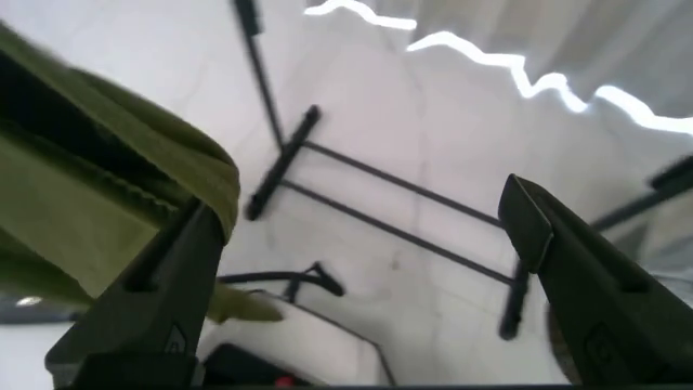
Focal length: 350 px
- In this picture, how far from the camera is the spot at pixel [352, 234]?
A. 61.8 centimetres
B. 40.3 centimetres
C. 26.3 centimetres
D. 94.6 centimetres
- D. 94.6 centimetres
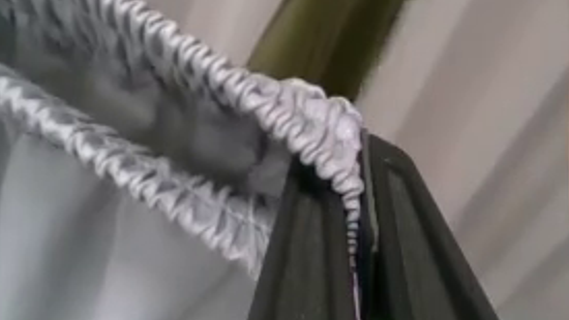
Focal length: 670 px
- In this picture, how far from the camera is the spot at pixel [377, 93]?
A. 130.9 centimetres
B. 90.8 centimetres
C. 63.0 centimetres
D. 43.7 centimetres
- A. 130.9 centimetres
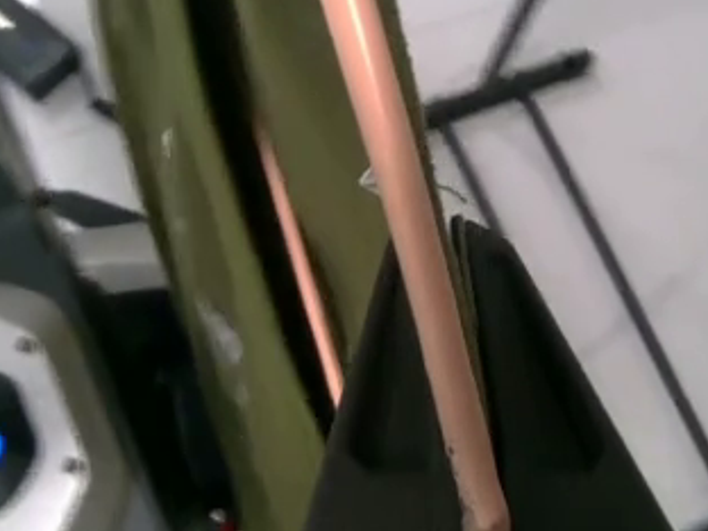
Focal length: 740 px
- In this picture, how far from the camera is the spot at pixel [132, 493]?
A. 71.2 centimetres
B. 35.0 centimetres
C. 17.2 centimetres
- B. 35.0 centimetres
